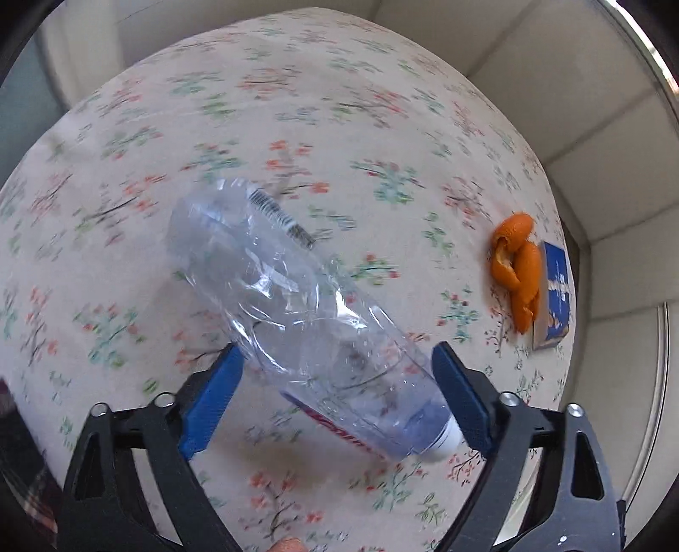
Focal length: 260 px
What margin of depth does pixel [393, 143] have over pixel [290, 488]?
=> Around 71 mm
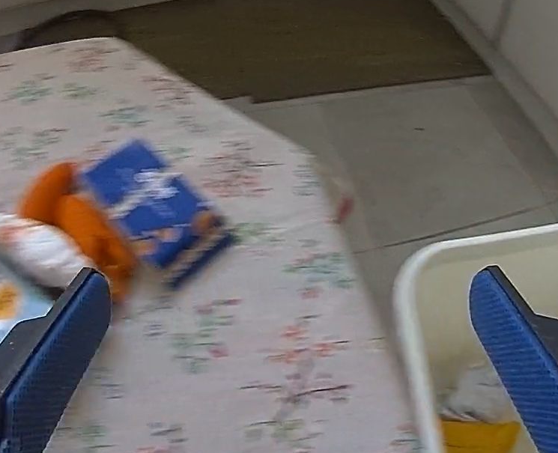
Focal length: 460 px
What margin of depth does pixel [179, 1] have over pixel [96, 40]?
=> Around 513 mm
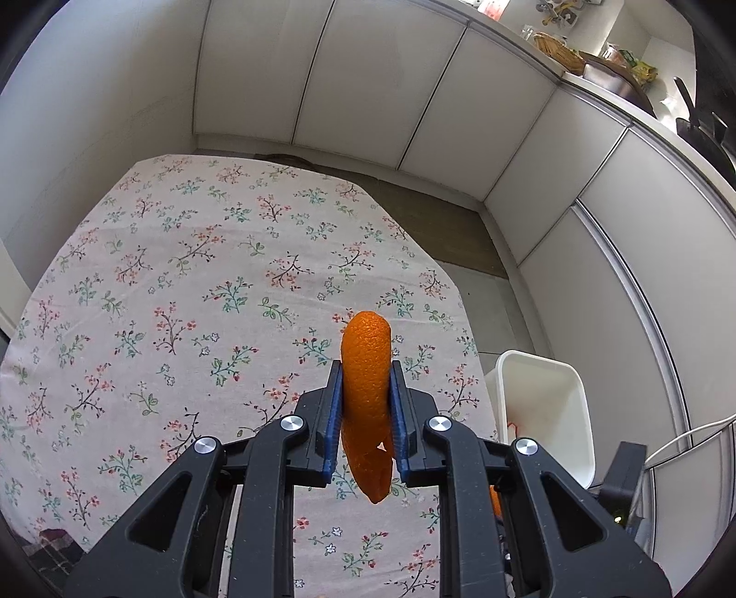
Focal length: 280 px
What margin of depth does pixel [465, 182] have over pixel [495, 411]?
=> Around 710 mm
